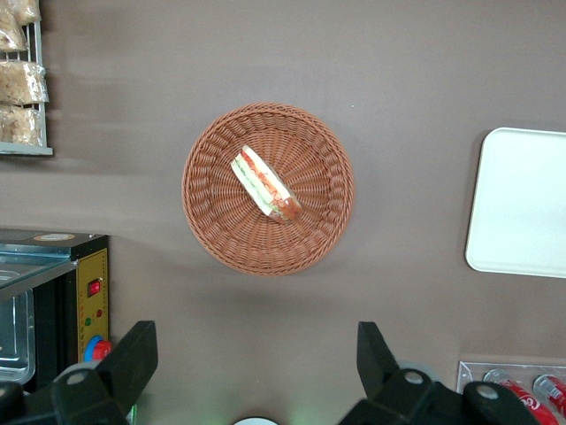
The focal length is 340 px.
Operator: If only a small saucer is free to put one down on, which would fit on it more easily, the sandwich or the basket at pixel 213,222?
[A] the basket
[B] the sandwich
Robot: B
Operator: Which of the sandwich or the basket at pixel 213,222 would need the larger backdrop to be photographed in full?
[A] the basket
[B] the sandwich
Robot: A
